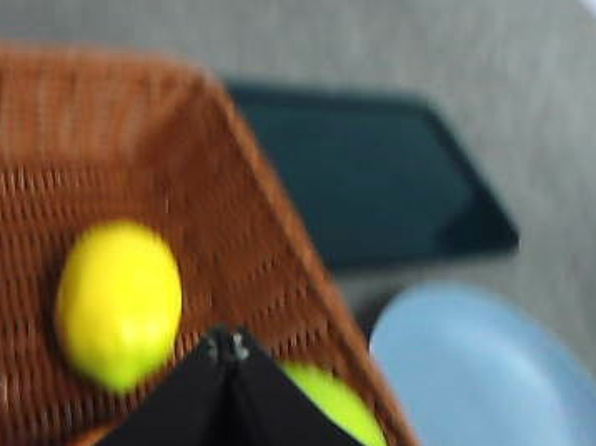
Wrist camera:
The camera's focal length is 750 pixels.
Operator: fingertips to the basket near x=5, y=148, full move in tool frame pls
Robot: You'd move 11.7 cm left, 4.3 cm down and 27.7 cm forward.
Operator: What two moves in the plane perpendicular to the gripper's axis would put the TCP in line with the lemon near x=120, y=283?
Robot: The sideways and vertical offset from the gripper's axis to the lemon near x=120, y=283 is 4.6 cm left and 7.3 cm down.
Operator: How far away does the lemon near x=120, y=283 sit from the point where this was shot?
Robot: That's 31.8 cm.
